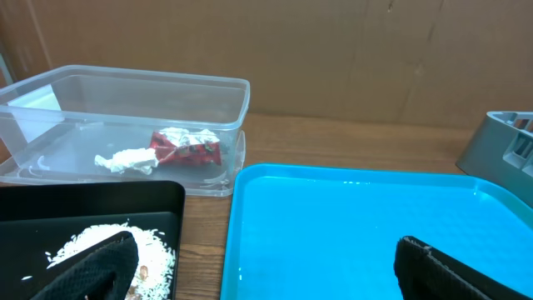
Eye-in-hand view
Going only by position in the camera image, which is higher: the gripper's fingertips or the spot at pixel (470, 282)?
the gripper's fingertips
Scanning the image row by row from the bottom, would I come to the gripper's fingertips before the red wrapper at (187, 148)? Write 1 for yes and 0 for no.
1
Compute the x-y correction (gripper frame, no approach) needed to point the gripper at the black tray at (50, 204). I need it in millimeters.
left 247 mm, then down 117 mm
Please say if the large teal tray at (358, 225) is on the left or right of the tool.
right
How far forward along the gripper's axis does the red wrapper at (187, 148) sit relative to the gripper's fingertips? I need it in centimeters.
about 24.0 cm
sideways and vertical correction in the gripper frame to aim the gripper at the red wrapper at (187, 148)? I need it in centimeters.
left 10.1 cm, then down 7.7 cm
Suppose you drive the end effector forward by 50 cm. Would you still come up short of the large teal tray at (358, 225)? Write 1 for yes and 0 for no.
0
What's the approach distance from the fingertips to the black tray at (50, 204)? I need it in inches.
about 6.9 in
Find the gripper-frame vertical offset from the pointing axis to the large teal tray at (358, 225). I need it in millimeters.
down 161 mm
